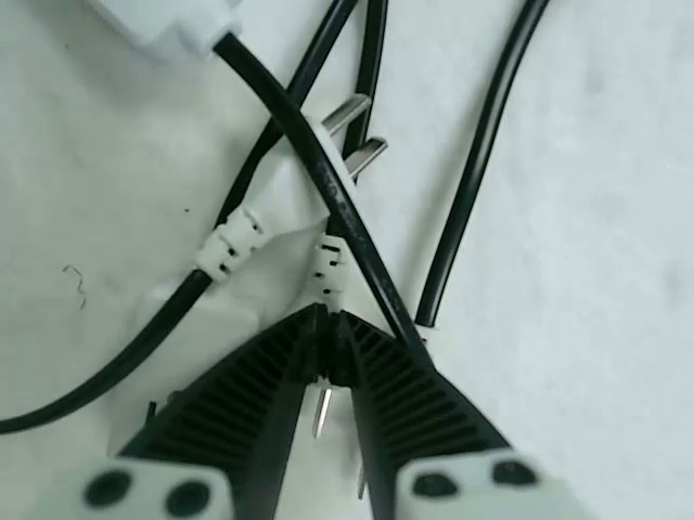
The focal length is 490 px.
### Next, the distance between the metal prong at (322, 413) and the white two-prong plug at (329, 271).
40 millimeters

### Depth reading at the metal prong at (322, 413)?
134 millimeters

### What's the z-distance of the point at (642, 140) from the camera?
127 millimeters

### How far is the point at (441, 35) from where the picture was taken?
120 millimeters

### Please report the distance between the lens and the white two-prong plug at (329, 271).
127 millimeters

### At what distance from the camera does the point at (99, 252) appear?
126 millimeters

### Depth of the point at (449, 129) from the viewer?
124 millimeters

